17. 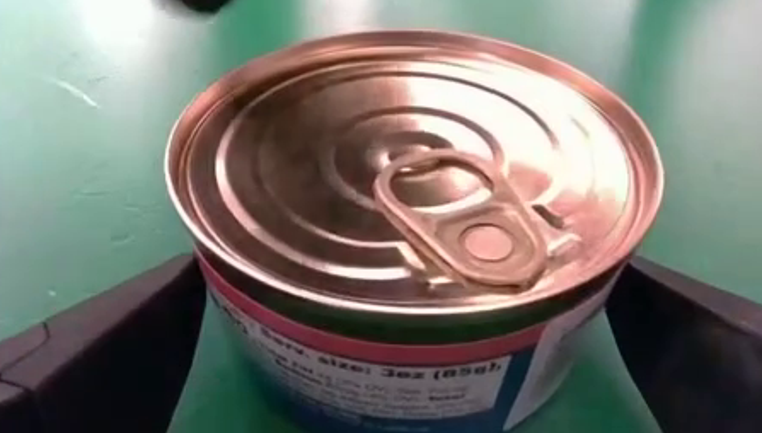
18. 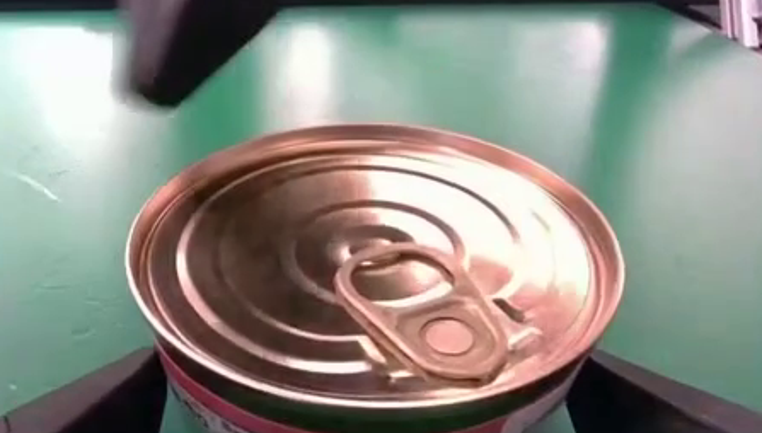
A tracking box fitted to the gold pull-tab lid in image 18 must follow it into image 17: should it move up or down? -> up
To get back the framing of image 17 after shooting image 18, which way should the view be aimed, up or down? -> down
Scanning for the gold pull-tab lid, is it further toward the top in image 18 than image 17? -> no
